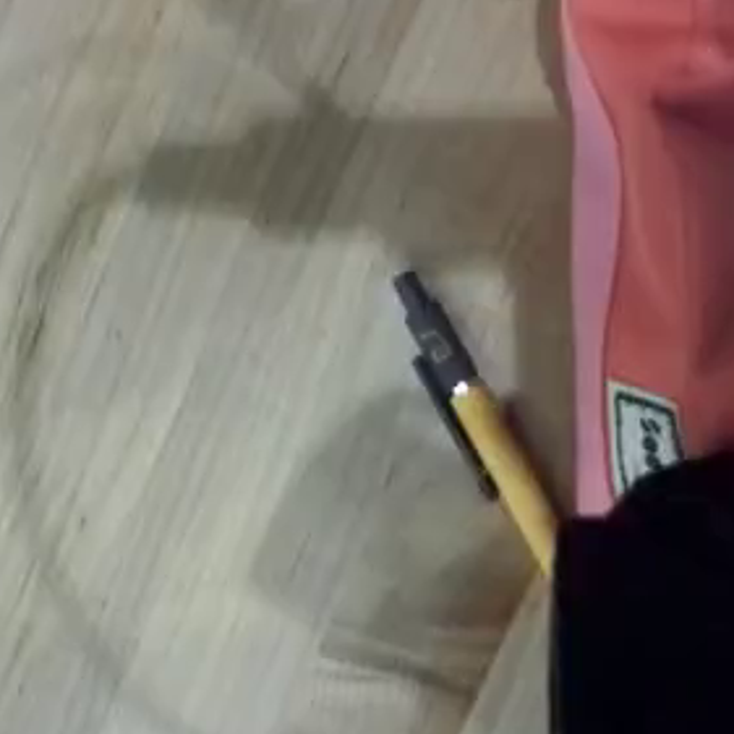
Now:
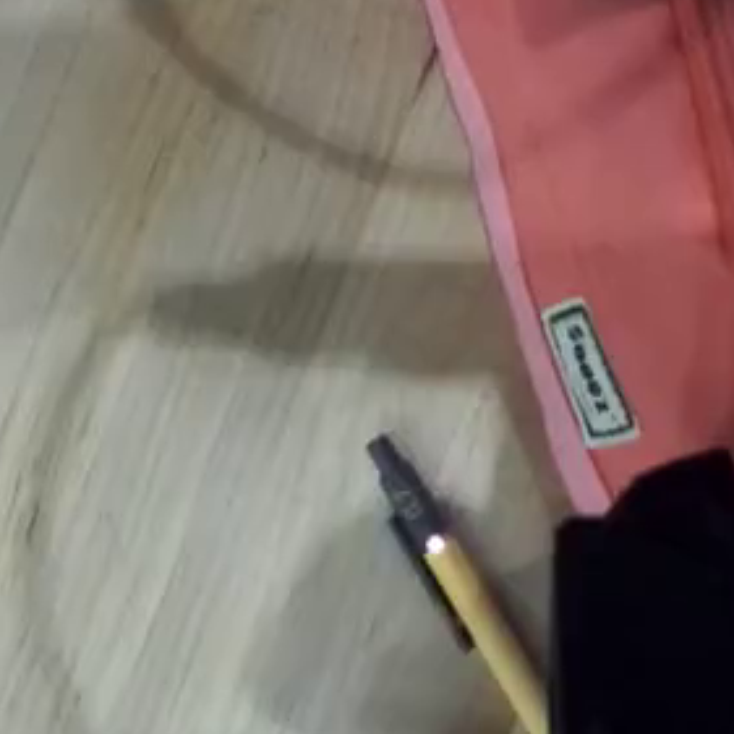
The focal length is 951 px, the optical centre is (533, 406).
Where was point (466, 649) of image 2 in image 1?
[489, 497]
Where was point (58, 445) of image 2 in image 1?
[64, 255]
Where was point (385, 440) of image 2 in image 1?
[412, 276]
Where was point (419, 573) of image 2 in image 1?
[443, 418]
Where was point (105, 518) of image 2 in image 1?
[114, 337]
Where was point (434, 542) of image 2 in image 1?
[461, 387]
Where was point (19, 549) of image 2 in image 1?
[22, 364]
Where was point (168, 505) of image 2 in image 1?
[180, 328]
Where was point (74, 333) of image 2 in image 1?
[83, 133]
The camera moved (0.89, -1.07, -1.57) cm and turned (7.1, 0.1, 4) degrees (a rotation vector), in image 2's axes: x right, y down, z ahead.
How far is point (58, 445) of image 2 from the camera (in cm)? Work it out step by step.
In image 1: (64, 255)
Lens distortion: small
Without the rotation = (64, 255) rotated by (-7.1, -0.1, -4) degrees = (61, 407)
Parallax in y = 407 - 445 = -38 px
Pixels from centre = 407 - 406 = 1 px
Depth = (focal length * move down - pixels from centre * move ahead) / parallax = (951 * (-1.07) - 1 * (-1.57)) / (-38) = (-1017.57 - (-1.57)) / (-38) = -1016 / (-38) = 26.7 cm
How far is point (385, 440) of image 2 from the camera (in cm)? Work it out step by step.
In image 1: (412, 276)
Lens distortion: small
Without the rotation = (412, 276) rotated by (-7.1, -0.1, -4) degrees = (407, 403)
Parallax in y = 403 - 440 = -37 px
Pixels from centre = 403 - 406 = -3 px
Depth = (focal length * move down - pixels from centre * move ahead) / parallax = (951 * (-1.07) - (-3) * (-1.57)) / (-37) = (-1017.57 - 4.71) / (-37) = -1022.28 / (-37) = 27.6 cm
